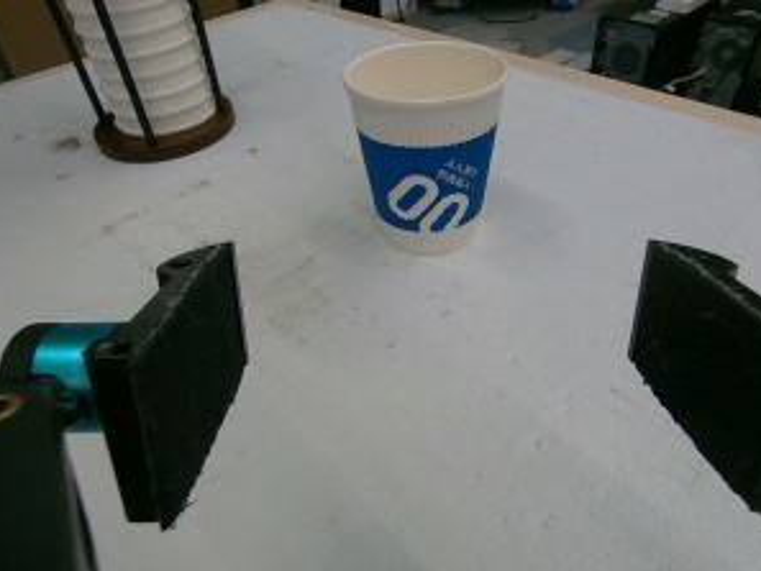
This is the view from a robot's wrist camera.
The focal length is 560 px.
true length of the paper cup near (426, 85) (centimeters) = 11
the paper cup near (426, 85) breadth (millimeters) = 63
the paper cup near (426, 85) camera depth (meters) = 0.30
